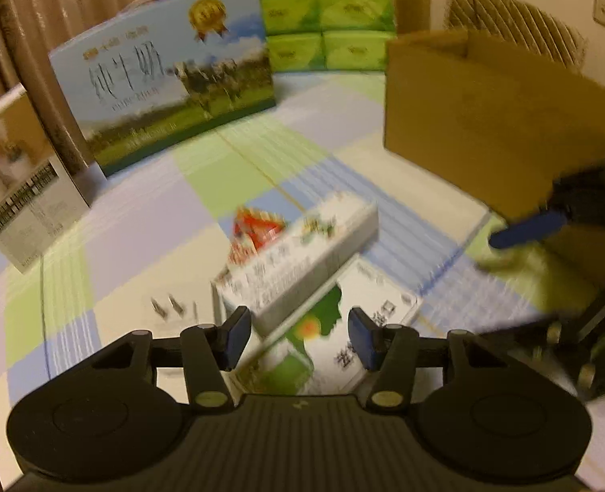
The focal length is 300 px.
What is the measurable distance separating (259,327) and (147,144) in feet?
1.00

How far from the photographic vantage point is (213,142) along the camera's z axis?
1.198 feet

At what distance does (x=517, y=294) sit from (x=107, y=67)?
47.5 centimetres

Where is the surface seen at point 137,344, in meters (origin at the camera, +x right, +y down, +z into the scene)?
(-0.051, 0.031, 0.080)

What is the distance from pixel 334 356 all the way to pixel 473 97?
0.22 m

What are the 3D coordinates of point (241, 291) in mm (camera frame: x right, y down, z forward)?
(-38, 28, 184)

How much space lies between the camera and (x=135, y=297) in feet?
0.74

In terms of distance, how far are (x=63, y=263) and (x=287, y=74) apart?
48.5 cm

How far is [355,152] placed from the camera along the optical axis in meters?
0.32

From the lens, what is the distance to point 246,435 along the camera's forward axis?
50 millimetres

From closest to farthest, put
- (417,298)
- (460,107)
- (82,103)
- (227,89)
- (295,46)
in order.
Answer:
(417,298), (460,107), (82,103), (227,89), (295,46)

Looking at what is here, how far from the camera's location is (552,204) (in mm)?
141

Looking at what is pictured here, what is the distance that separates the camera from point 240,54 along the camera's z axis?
326 millimetres

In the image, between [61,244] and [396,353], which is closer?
[396,353]

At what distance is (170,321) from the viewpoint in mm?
178

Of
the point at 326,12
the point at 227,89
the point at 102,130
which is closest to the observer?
the point at 102,130

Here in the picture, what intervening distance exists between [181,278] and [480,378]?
0.744 ft

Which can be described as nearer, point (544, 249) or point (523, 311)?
point (523, 311)

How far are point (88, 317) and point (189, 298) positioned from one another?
0.402 feet

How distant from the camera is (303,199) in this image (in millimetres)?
280

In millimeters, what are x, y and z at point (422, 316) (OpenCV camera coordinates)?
(85, 50, 197)

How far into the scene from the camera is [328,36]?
17.03 inches

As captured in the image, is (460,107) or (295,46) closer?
(460,107)
